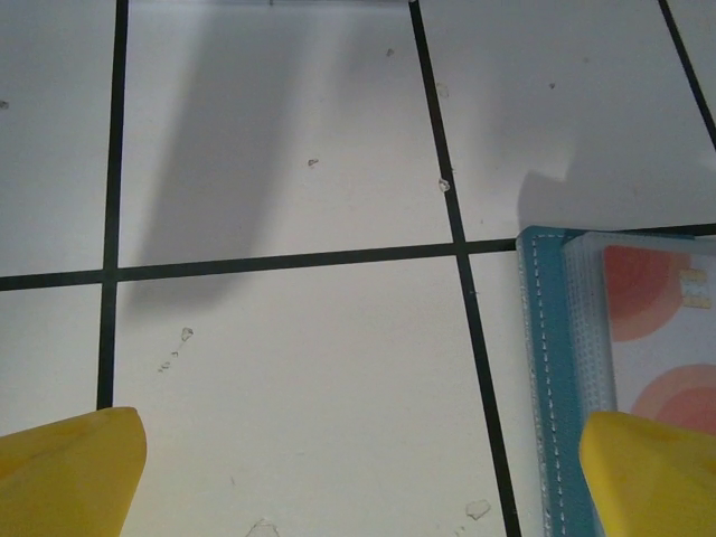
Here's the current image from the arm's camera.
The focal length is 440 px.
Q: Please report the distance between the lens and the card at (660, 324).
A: around 119 millimetres
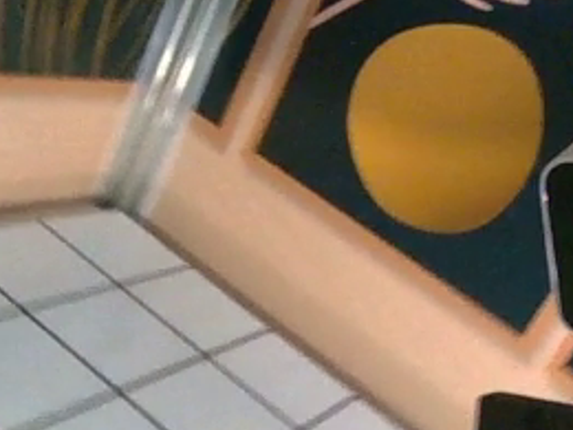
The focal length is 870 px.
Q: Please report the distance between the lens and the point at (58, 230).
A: around 785 millimetres
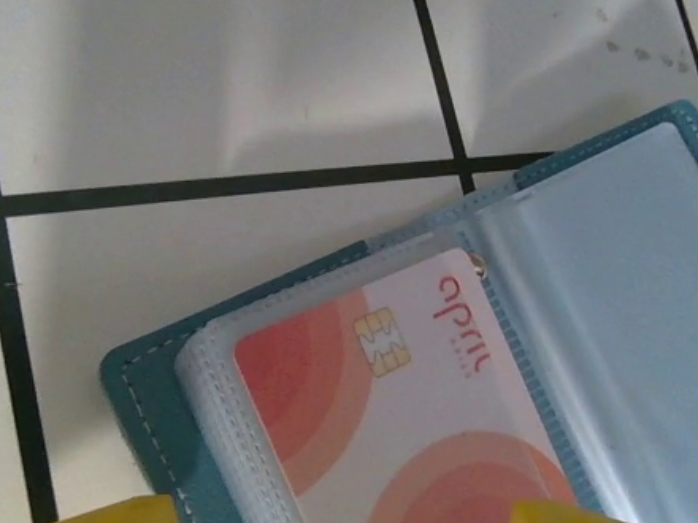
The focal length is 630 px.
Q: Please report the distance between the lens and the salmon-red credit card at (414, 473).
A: around 110 millimetres
